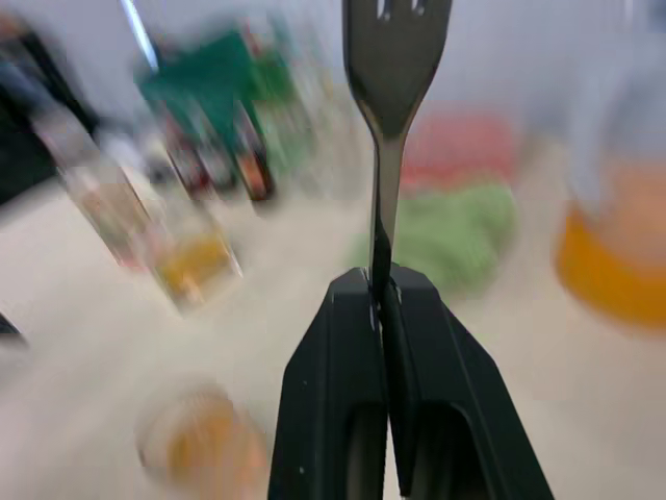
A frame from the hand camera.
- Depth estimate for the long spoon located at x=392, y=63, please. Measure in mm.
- About 77 millimeters from the camera.
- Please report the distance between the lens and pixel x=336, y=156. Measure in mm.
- It's roughly 533 millimeters from the lens.
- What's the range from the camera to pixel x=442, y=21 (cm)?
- Maybe 7.5 centimeters.
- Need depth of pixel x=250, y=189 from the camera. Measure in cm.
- That's 55.4 centimeters.
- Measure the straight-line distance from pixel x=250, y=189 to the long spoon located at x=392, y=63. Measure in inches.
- ~19.5 inches
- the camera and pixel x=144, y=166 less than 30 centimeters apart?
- no
